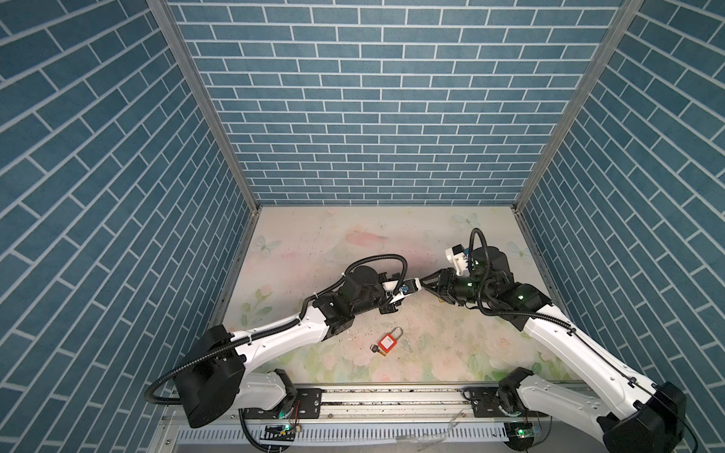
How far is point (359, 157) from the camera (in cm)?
107.6
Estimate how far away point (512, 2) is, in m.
0.716
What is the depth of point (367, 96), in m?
0.892
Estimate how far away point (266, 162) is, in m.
1.096
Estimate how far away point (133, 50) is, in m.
0.647
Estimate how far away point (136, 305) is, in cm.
64.7
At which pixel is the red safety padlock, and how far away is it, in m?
(386, 344), 0.838 m
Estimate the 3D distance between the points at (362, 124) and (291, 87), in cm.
25.2
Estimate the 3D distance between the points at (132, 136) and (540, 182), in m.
1.324
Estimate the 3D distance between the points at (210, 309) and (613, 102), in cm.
140.5
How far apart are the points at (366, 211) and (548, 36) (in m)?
0.830
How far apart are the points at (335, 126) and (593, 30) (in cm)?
79.5
